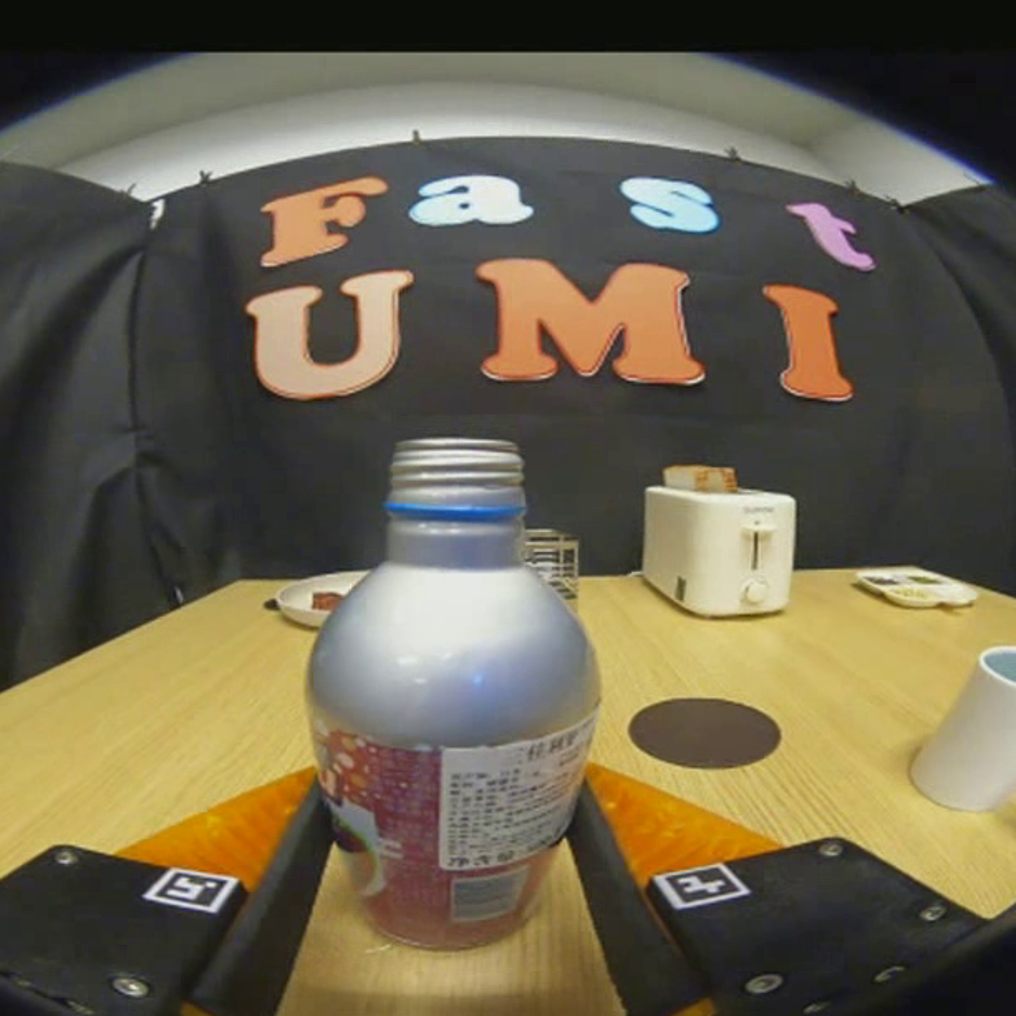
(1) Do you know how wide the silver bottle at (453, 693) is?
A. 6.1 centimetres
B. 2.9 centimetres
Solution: A.
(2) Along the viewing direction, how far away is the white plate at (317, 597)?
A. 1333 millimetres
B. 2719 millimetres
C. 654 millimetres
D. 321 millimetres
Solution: C.
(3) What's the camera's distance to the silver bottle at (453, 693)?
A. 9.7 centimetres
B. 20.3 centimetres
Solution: A.
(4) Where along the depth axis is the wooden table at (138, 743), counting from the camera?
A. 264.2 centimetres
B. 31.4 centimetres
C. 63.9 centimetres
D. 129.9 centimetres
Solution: B.
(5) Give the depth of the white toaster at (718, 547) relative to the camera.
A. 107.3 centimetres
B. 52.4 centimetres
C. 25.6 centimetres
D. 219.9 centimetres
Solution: B.
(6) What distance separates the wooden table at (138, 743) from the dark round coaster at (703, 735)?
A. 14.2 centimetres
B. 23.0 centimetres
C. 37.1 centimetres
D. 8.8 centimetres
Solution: C.
